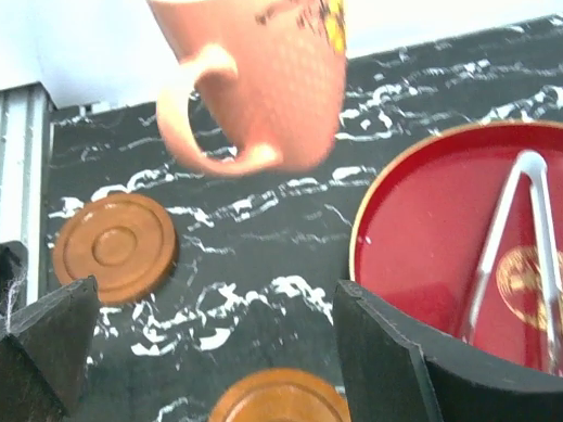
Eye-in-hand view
camera to the point at x=490, y=276 longer than camera to the point at x=195, y=61?
1. No
2. Yes
Answer:
2. Yes
Looking at this photo, is the point at x=277, y=106 or the point at x=535, y=363 farther from where the picture was taken?
1. the point at x=277, y=106
2. the point at x=535, y=363
Answer:
2. the point at x=535, y=363
If I'm looking through this camera, how far away is the point at x=45, y=156?
1. 10.3 inches
2. 19.0 inches
Answer:
2. 19.0 inches
From this vantage point, how far off is the point at x=21, y=285?
1. 10.1 inches
2. 15.2 inches
Answer:
2. 15.2 inches
Checking: how far is the point at x=535, y=238 from my camera right now?
1. 15.8 inches
2. 11.1 inches
Answer:
1. 15.8 inches
how far is it the point at x=195, y=61 to the point at x=535, y=363
1. 1.3 inches
2. 12.5 inches
3. 2.7 inches
4. 5.8 inches
Answer:
2. 12.5 inches
